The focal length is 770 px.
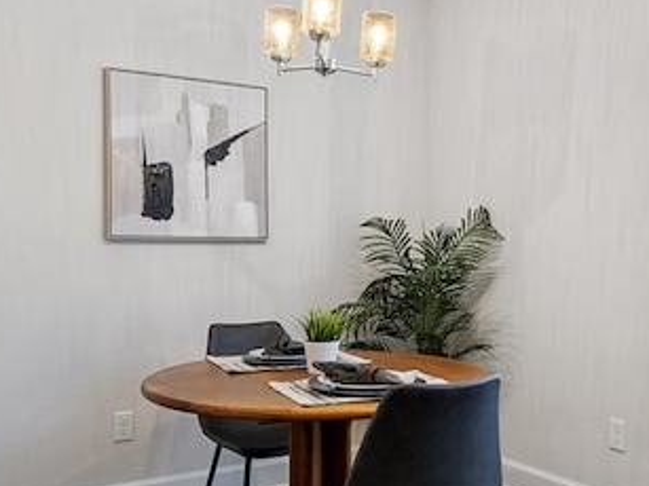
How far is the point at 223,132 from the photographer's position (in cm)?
359

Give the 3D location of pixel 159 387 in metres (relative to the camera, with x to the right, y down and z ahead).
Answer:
(-0.46, 0.41, 2.24)

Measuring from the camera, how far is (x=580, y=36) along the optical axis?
3247 mm

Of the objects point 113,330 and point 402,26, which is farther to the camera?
point 402,26

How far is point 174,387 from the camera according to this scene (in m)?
2.23

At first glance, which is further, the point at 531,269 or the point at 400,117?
the point at 400,117

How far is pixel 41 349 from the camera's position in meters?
3.24

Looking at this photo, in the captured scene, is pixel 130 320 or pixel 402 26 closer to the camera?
pixel 130 320

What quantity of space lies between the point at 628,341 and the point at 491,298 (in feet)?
2.88

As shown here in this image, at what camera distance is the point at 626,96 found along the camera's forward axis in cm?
300

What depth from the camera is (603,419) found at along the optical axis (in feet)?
10.1

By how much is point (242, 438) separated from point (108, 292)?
0.99 metres

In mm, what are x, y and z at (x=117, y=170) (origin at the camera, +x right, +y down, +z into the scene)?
(-855, -301, 3359)

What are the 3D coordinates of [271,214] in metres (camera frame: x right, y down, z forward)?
(-0.24, -0.13, 3.74)

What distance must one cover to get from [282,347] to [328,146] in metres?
1.47

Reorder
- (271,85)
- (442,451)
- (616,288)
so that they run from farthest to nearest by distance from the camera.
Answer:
(271,85), (616,288), (442,451)

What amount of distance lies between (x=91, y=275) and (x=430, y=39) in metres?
2.18

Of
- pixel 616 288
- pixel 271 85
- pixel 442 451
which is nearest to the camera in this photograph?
pixel 442 451

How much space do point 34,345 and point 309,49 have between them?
1.82m

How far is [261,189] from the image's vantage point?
368cm

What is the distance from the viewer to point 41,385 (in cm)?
325

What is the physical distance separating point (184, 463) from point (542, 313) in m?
1.75

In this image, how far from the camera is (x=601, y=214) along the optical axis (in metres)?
3.11
